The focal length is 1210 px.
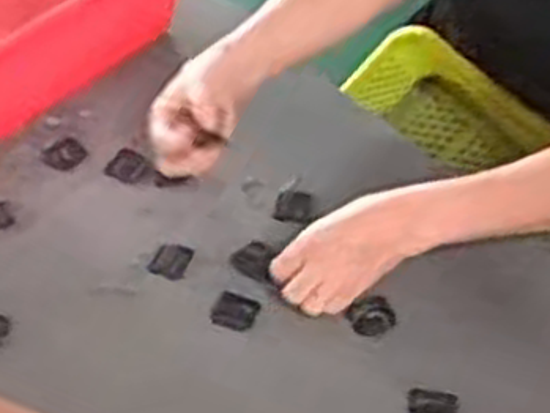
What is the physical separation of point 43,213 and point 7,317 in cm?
13.8

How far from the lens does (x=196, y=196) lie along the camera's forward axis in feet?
3.881

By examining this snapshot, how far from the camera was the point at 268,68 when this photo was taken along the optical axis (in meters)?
1.337

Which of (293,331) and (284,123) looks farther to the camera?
(284,123)

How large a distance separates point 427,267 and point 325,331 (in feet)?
0.381

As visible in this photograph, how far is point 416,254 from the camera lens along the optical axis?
1.117m

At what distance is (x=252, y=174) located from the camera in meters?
1.210

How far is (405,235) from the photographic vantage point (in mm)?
1102

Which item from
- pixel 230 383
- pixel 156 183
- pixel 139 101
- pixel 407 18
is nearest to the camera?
pixel 230 383

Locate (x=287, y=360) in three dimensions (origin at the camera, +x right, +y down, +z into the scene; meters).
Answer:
(0.011, 0.136, 1.072)

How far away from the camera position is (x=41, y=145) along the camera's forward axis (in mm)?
1242

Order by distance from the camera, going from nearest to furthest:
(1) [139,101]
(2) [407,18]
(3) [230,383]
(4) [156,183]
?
(3) [230,383]
(4) [156,183]
(1) [139,101]
(2) [407,18]

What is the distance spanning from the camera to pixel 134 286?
1103 mm

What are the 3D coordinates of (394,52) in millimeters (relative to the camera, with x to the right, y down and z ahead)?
(140, -180, 1450)

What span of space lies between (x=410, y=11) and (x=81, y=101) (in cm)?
40.7

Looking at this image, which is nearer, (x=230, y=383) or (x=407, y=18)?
(x=230, y=383)

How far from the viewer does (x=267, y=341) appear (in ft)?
3.534

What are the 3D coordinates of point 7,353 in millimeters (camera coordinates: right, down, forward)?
(-234, 129, 1040)

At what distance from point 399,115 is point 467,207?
413 millimetres

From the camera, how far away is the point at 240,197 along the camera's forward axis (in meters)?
1.200

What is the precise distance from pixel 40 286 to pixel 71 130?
0.749 feet

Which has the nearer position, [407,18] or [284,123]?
[284,123]

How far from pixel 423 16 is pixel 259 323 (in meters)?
0.510
